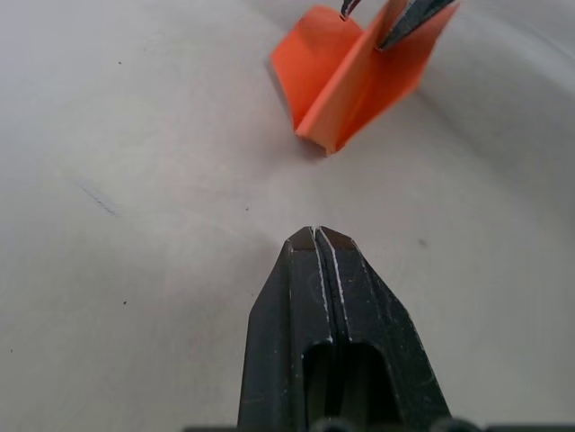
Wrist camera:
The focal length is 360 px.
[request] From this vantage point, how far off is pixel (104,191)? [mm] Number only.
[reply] 116
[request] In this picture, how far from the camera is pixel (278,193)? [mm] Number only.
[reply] 128
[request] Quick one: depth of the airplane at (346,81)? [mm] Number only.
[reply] 144
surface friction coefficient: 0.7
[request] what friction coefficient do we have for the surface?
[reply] 0.7
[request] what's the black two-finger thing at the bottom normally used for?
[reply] gripping and picking up objects
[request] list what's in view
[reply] Black gripper fingers at the bottom, a folded orange object, the dark tips of another tool at the top, and a pale grey surface.
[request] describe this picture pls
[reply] A wrist-camera view of closed black gripper fingers over a pale, lightly marked surface, with a folded orange piece held by another dark gripper near the top.
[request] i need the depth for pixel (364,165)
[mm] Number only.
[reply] 143
